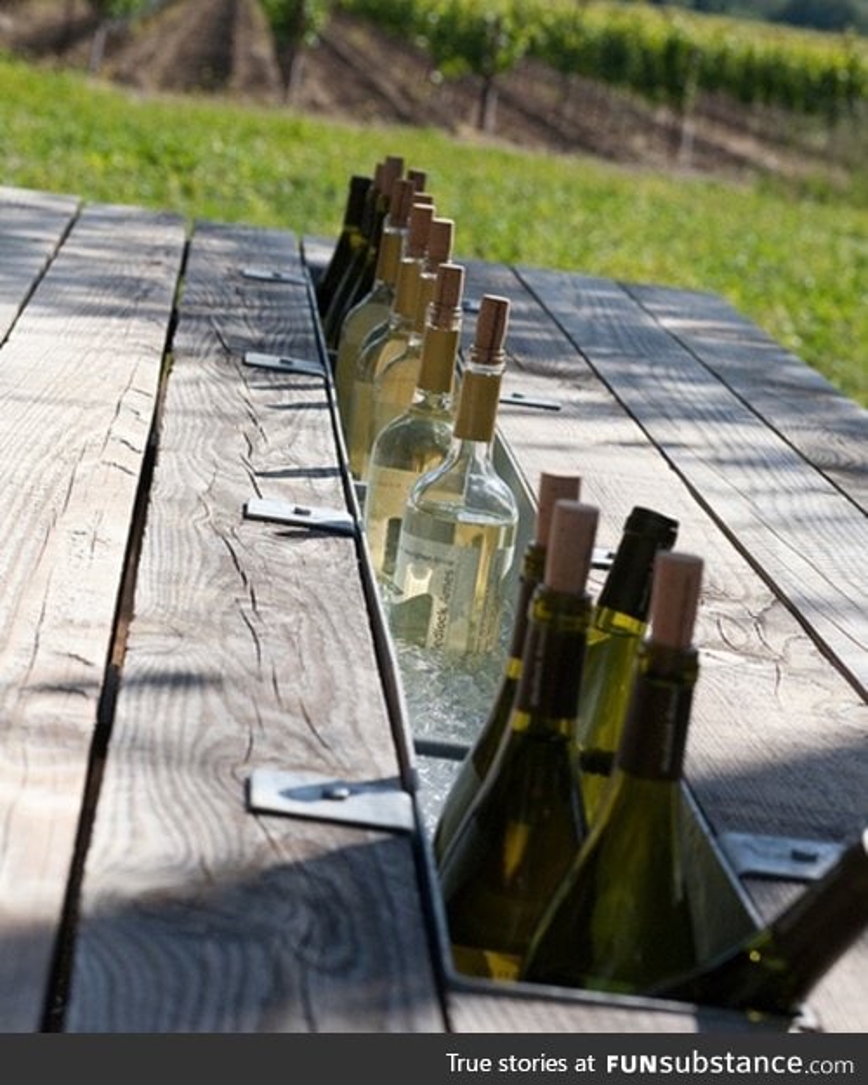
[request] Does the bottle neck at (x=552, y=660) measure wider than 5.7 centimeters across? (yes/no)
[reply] no
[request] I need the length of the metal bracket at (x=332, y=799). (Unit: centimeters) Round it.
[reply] approx. 7 centimeters
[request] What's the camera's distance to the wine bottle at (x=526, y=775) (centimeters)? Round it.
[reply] approx. 140 centimeters
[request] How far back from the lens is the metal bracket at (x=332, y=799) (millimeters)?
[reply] approx. 1427 millimeters
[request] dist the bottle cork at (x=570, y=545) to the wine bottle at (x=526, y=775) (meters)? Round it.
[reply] approx. 0.14 meters
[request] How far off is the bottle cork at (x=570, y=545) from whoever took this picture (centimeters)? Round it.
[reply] approx. 130 centimeters
